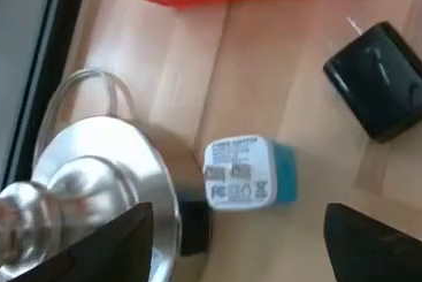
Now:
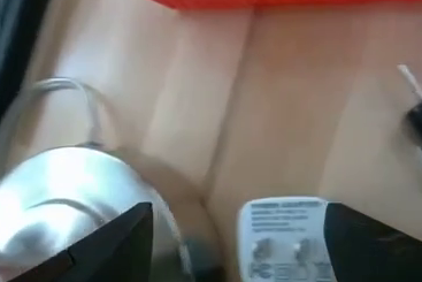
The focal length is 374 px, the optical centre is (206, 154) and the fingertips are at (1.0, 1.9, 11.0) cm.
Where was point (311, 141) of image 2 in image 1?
[271, 100]
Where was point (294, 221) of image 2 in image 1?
[241, 153]
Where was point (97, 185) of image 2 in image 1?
[115, 146]
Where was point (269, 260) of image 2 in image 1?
[224, 183]
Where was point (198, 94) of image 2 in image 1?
[189, 72]
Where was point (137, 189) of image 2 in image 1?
[142, 146]
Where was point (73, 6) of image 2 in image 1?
[95, 11]
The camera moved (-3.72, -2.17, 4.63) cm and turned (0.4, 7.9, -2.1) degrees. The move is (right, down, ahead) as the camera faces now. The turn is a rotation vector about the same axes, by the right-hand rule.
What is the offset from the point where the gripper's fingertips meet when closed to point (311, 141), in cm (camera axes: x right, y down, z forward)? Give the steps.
Match in image 1: (271, 100)
Lens distortion: small
With the camera's turn undone = (271, 100) rotated by (-0.4, -7.9, 2.1) degrees = (221, 105)
Parallax in x = 221 - 311 = -90 px
Pixels from centre = 221 - 206 = 15 px
Depth = (focal length × move right - pixels from centre × move ahead) / parallax = (374 × (-3.72) - 15 × 4.63) / (-90) = (-1391.28 - 69.45) / (-90) = -1460.73 / (-90) = 16.2 cm
Right of the camera = (x - centre x) × depth / focal length = (311 - 206) × 16.2 / 374 = 4.5 cm
Down from the camera = (y - centre y) × depth / focal length = (141 - 154) × 16.2 / 374 = -0.6 cm
From the fingertips = (right, down, depth) - fingertips = (4.5, -0.6, 16.2) - (1.0, 1.9, 11.0) = (3.5, -2.5, 5.2) cm
Between the fingers? no
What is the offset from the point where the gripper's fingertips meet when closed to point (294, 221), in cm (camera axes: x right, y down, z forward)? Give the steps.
Match in image 1: (241, 153)
Lens distortion: small
With the camera's turn undone = (241, 153) rotated by (-0.4, -7.9, 2.1) degrees = (189, 156)
Parallax in x = 189 - 294 = -105 px
Pixels from centre = 189 - 206 = -17 px
Depth = (focal length × move right - pixels from centre × move ahead) / parallax = (374 × (-3.72) - (-17) × 4.63) / (-105) = (-1391.28 - (-78.71)) / (-105) = -1312.57 / (-105) = 12.5 cm
Right of the camera = (x - centre x) × depth / focal length = (294 - 206) × 12.5 / 374 = 2.9 cm
Down from the camera = (y - centre y) × depth / focal length = (221 - 154) × 12.5 / 374 = 2.2 cm
From the fingertips = (right, down, depth) - fingertips = (2.9, 2.2, 12.5) - (1.0, 1.9, 11.0) = (1.9, 0.3, 1.5) cm
Between the fingers? maybe
